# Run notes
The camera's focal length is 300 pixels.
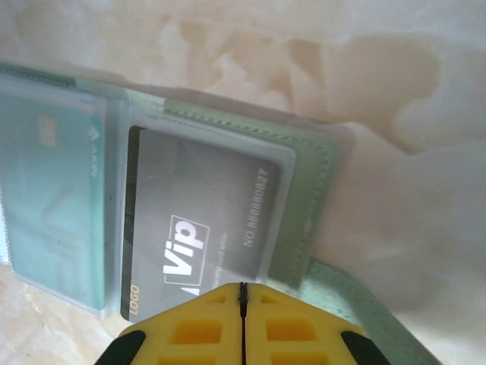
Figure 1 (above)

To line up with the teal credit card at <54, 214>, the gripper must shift left.
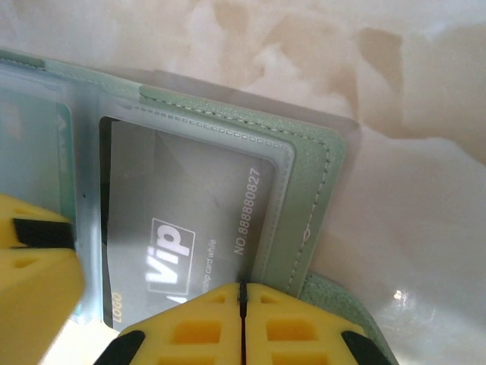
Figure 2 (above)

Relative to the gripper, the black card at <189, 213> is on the left.
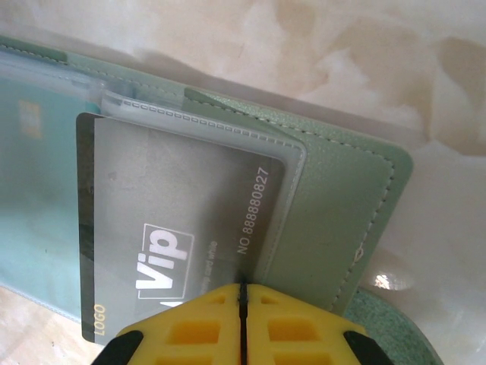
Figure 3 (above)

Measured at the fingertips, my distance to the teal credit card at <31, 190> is 8 centimeters.
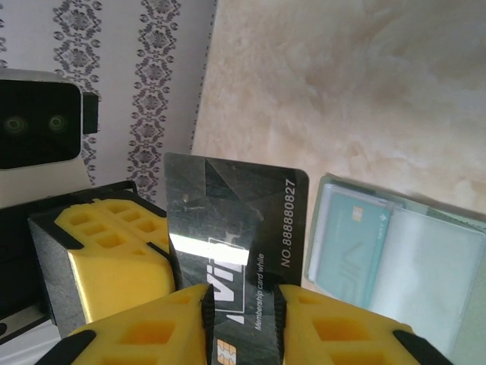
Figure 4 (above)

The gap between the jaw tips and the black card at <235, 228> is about 2 centimeters.
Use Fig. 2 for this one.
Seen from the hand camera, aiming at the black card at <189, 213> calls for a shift up.
